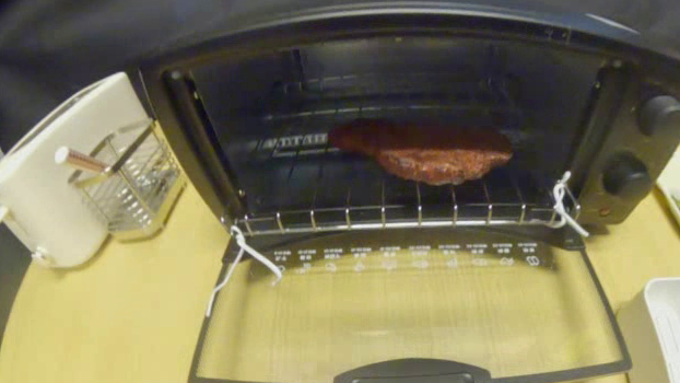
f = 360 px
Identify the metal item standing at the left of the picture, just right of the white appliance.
It is a small wire basket with a handle.

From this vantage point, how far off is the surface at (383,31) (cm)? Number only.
14.5

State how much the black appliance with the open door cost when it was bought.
The photo can't show what it cost, so I can't tell.

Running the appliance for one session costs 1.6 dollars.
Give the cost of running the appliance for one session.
1.6 dollars

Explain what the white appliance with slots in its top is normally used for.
It is normally used for toasting slices of bread.

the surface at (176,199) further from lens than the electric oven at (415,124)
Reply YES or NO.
YES

